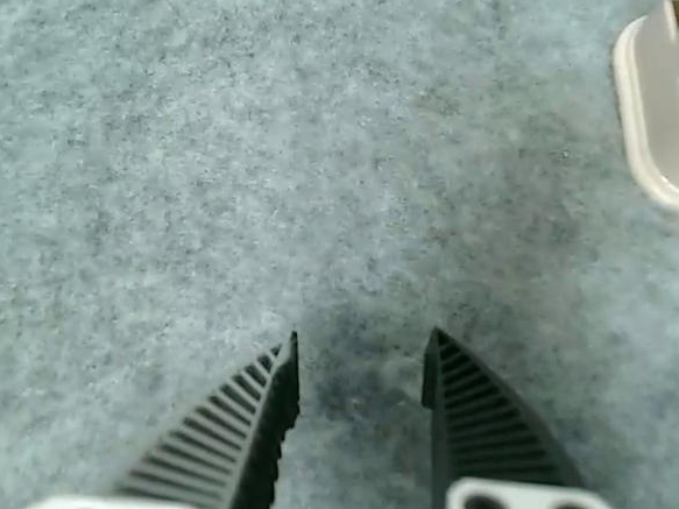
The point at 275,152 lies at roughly 6.9 in from the camera.
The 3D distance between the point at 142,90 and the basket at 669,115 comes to 6.8 in.
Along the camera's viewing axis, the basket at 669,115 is 6.3 in out.
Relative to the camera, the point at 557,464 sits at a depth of 3.2 in.
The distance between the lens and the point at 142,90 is 7.3 in.
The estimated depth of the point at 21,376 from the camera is 6.3 in.
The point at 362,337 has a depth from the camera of 6.2 in.
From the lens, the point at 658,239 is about 6.4 in away.
